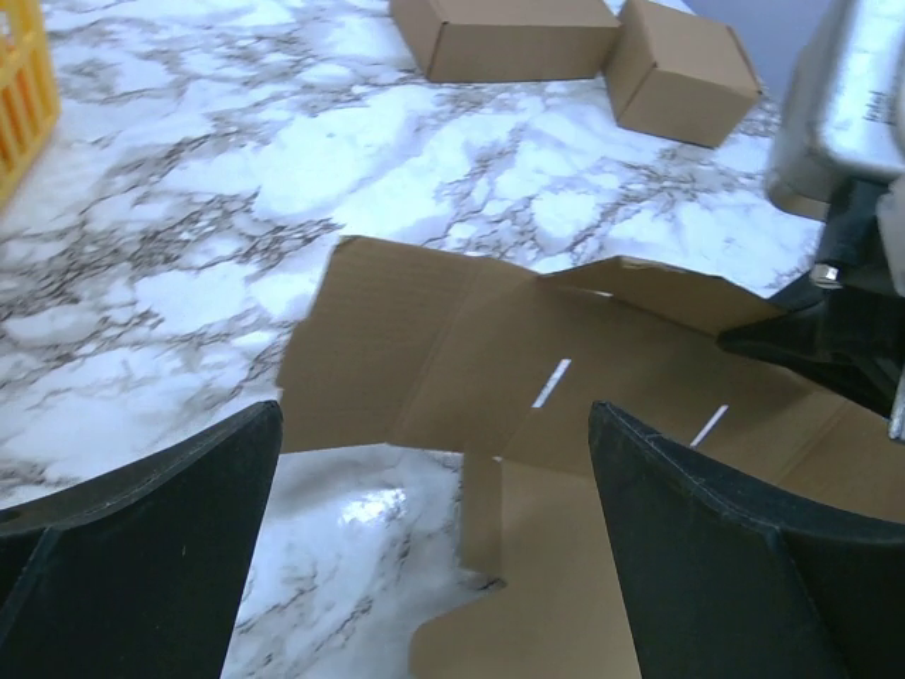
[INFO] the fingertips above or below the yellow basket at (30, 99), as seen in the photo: below
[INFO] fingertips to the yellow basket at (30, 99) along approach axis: 201 mm
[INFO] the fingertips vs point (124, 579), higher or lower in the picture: higher
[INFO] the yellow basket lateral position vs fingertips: 216 mm left
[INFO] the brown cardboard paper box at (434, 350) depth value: 228 mm
